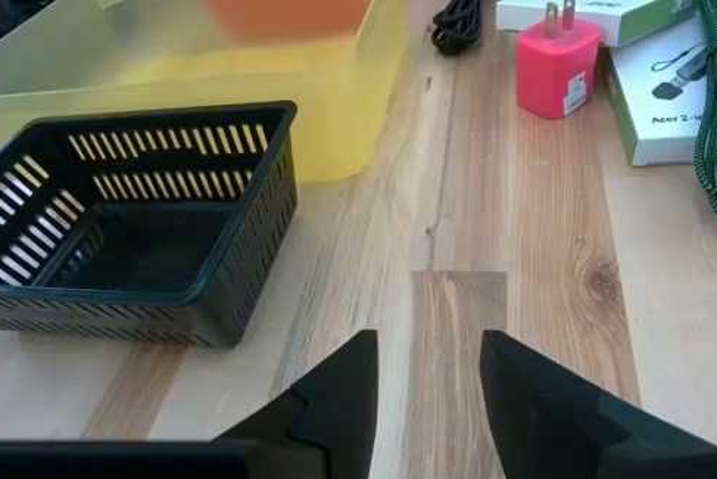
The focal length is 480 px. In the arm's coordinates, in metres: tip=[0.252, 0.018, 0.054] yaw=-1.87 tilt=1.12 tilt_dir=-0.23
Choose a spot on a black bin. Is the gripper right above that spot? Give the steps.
Black bin: at (121, 221)
Where the gripper would land: (450, 461)
Offset right in the image: about -0.169 m
Offset up in the image: about 0.139 m
Image right, in the arm's axes = (cos(yaw), sin(yaw)) = (cos(-1.87), sin(-1.87)) = (-0.295, -0.956)
Image up, in the arm's axes = (-sin(yaw), cos(yaw)) = (0.956, -0.295)
Move = offset right * image right + offset up * image up = -0.169 * (-0.295, -0.956) + 0.139 * (0.956, -0.295) = (0.183, 0.121) m
New position = tip + move = (0.252, 0.018) + (0.183, 0.121) = (0.435, 0.139) m
Distance to move = sqrt(0.183^2 + 0.121^2) = 0.219 m
Lined up (within 0.02 m)? 0.219 >= 0.02, so no
